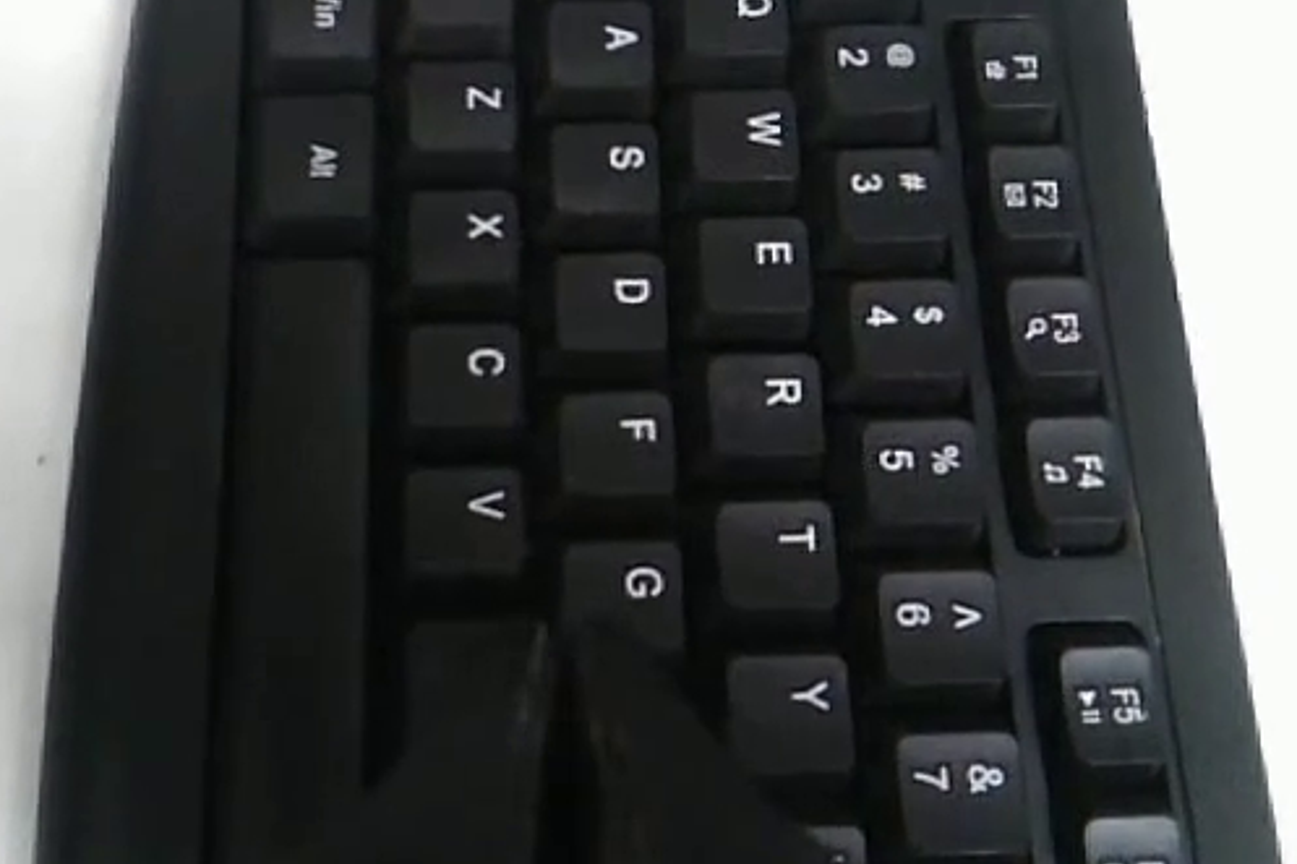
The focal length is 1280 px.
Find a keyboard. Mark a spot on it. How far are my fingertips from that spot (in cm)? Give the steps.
Where the fingertips would meet: pixel (563, 778), depth ≈ 12.0 cm
Keyboard: pixel (638, 236), depth ≈ 17.0 cm
Ahead = object depth − fingertip depth = 17.0 − 12.0 = 5.0 cm
Right of the fingertips ≈ 1.1 cm
Down from the fingertips ≈ -5.8 cm
Distance = √(ahead² + right² + down²) = √(5.0² + 1.1² + (-5.8)²) = 7.7 cm
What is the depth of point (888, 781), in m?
0.149
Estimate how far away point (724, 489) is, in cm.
16.0
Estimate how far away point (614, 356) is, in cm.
16.3
